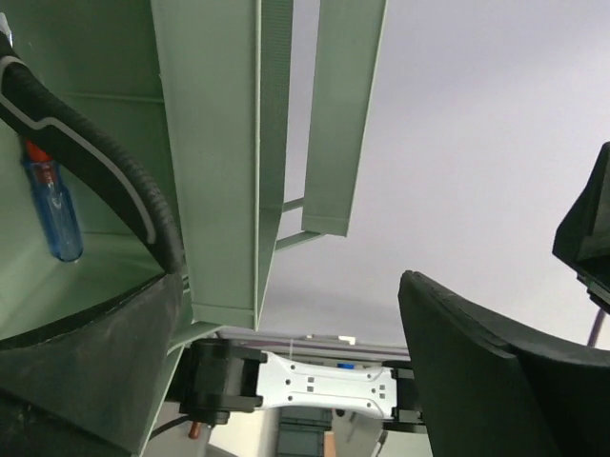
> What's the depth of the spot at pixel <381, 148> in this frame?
~59.9 cm
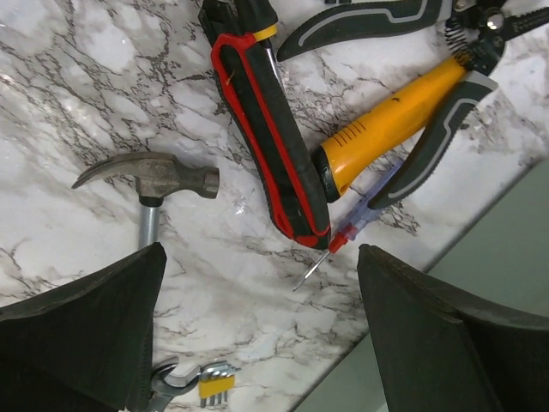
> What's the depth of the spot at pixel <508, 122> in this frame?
~24.9 cm
